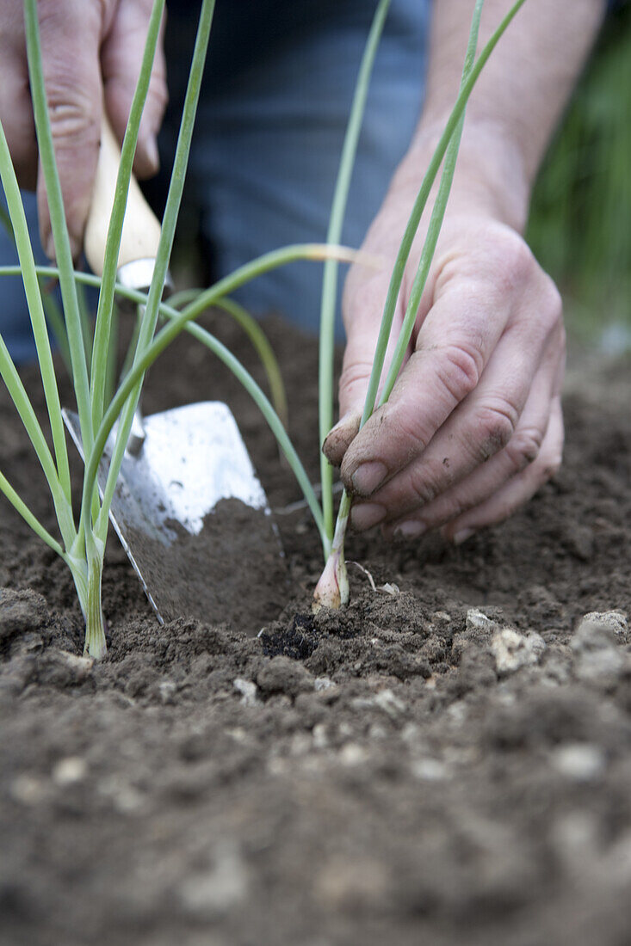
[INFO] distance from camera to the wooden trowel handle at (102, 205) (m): 0.405
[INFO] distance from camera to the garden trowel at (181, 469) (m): 0.438
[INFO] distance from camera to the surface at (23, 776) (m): 0.264
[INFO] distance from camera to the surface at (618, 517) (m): 0.485
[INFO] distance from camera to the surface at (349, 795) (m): 0.261
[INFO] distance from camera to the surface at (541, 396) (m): 0.427
